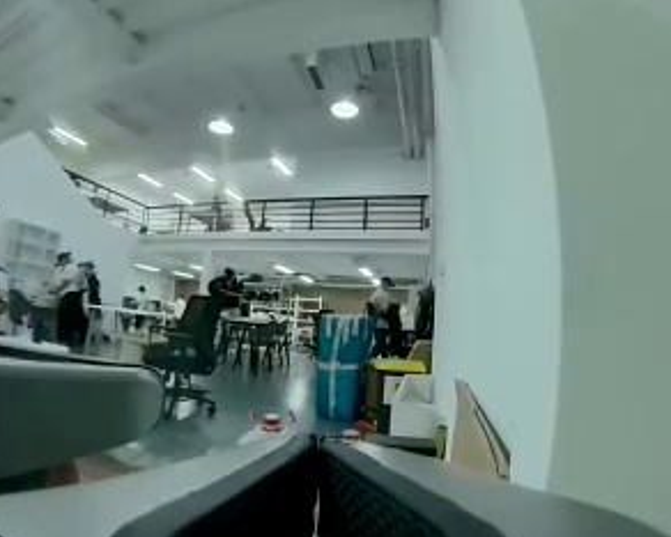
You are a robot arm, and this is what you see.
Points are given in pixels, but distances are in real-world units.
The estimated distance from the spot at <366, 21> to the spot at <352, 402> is 2.85 m.
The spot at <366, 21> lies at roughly 1.67 m from the camera.
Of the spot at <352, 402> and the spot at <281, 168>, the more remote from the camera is the spot at <281, 168>.
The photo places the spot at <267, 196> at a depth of 5.49 m.
